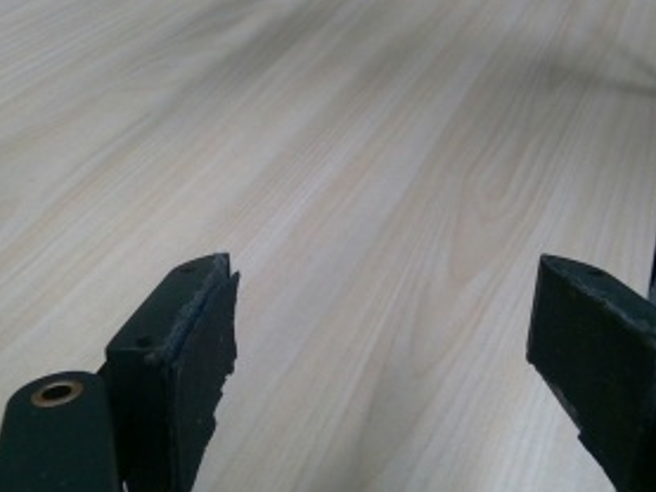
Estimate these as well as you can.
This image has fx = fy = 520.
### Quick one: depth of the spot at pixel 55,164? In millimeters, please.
The depth is 221 mm.

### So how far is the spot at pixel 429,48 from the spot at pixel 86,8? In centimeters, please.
Around 20.0 cm.

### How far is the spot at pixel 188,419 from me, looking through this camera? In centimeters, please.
That's 7.5 cm.

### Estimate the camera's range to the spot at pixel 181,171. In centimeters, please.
22.4 cm, roughly.

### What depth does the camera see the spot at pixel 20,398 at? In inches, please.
About 2.6 in from the camera.

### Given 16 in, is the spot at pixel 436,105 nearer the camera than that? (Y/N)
Y.

